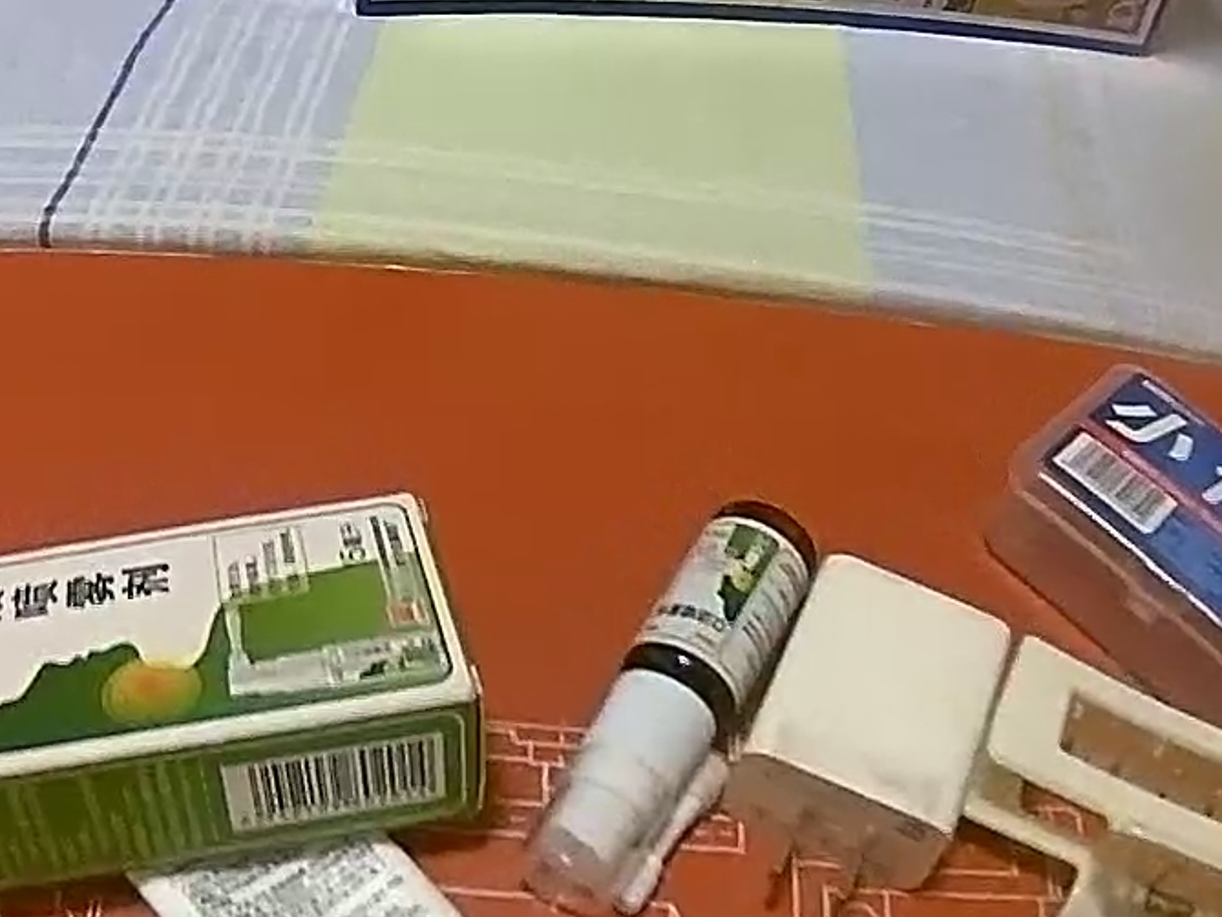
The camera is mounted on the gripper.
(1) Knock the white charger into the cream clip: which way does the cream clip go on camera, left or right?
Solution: right
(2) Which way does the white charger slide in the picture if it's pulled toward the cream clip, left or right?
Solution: right
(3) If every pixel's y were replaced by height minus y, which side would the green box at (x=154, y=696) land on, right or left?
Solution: left
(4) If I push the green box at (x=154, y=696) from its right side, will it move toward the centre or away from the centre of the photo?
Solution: away from the centre
